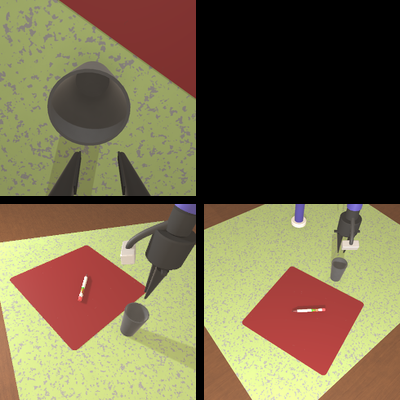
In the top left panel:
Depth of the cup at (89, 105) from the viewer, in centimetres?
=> Approx. 26.2 cm
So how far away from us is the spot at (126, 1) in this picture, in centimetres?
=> Approx. 24.9 cm
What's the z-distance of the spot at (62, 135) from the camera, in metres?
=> Approx. 0.192 m
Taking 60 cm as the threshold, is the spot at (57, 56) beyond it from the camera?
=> No
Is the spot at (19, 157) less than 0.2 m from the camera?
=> No
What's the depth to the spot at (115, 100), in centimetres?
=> Approx. 23.1 cm
